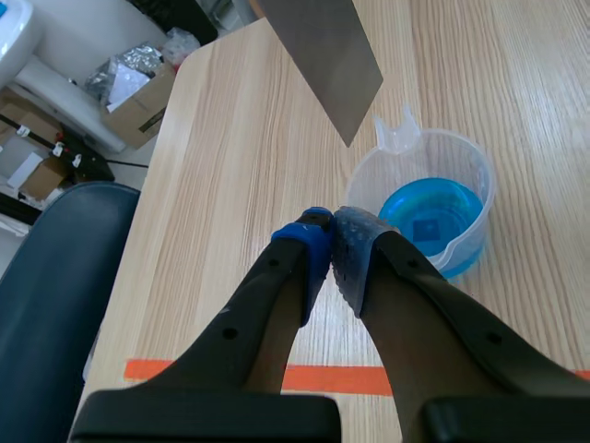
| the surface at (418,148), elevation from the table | 71 mm |
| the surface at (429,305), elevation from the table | 210 mm |
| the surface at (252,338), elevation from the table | 232 mm |
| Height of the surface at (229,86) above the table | 0 mm |
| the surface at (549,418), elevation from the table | 233 mm |
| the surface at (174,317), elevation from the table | 0 mm |
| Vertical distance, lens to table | 288 mm |
